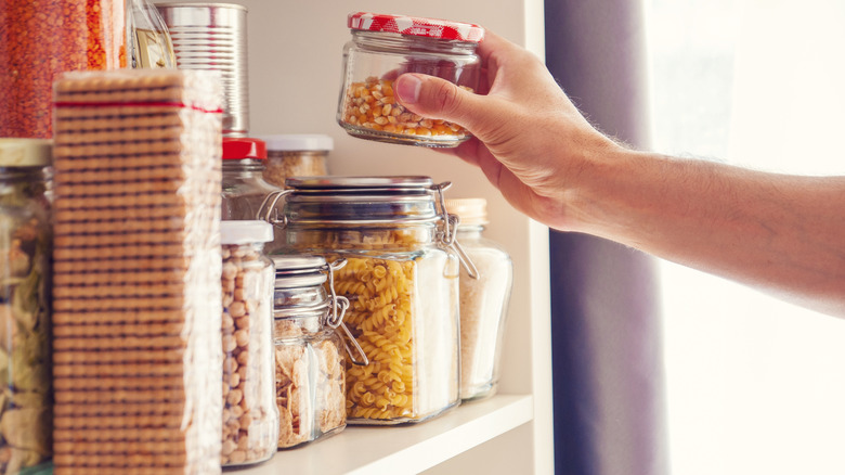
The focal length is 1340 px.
At its longest, the glass jar with metal clasp near (386, 285) measures roughly 16.0 centimetres.
The glass jar with metal clasp near (386, 285) lies at roughly 82.2 centimetres from the camera.
